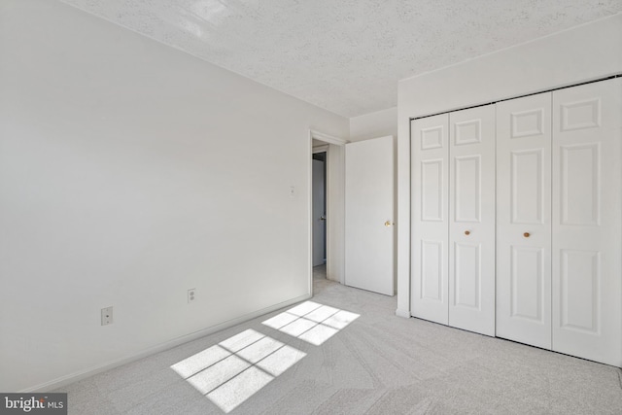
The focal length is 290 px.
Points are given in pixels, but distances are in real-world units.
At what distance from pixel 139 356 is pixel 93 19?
8.33 feet

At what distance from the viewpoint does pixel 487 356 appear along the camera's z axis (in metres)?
2.29

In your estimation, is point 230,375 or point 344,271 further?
point 344,271

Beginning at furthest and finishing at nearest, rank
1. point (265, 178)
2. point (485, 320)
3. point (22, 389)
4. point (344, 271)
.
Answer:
point (344, 271)
point (265, 178)
point (485, 320)
point (22, 389)

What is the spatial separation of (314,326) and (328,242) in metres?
2.01

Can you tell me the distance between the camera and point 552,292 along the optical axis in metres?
2.35

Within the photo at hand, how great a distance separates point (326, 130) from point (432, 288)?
2.47 meters

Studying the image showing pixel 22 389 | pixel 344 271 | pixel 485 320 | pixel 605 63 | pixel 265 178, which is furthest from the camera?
pixel 344 271

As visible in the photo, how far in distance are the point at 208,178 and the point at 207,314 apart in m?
1.29

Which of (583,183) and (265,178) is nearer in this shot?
(583,183)

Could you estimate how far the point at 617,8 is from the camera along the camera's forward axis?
6.59 feet

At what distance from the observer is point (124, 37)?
220 cm

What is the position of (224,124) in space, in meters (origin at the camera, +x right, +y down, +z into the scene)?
(-0.85, -0.82, 2.84)

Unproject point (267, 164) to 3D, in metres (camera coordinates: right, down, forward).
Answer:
(-0.49, -0.49, 3.26)

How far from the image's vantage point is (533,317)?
2.43 metres

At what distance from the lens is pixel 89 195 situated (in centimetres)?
203

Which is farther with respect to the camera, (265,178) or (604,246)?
(265,178)

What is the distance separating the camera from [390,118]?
13.4 feet

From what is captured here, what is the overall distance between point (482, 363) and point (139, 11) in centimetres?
362

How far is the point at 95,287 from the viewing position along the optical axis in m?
2.05

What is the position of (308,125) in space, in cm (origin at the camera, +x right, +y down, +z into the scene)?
(-3, -108, 378)

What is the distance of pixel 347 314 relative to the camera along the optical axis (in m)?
3.20

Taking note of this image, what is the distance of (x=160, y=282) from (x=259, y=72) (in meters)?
2.20
